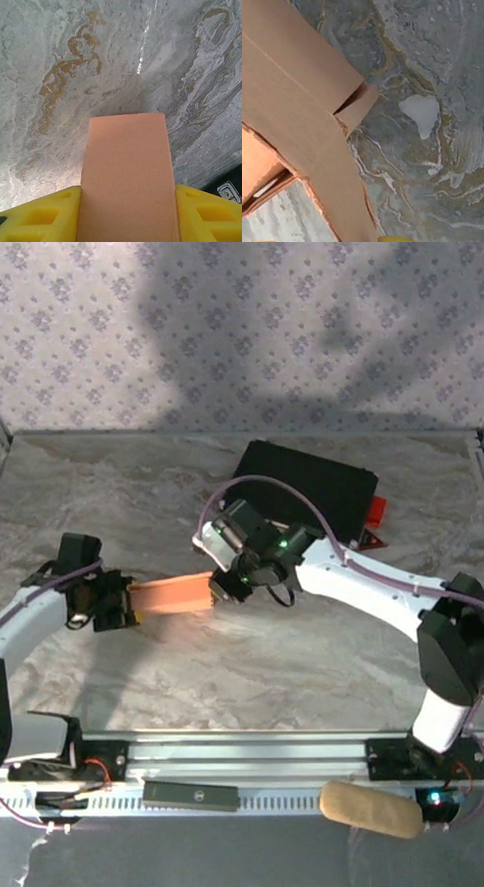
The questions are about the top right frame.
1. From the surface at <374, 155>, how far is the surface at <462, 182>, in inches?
I'd say 1.7 inches.
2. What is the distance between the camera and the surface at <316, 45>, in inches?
Estimated at 7.6 inches.
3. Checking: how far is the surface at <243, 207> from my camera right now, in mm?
The surface at <243, 207> sits about 122 millimetres away.
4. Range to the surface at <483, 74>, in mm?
223 millimetres.
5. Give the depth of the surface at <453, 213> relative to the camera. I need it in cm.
About 21.9 centimetres.
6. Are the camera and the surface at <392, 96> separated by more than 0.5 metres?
no
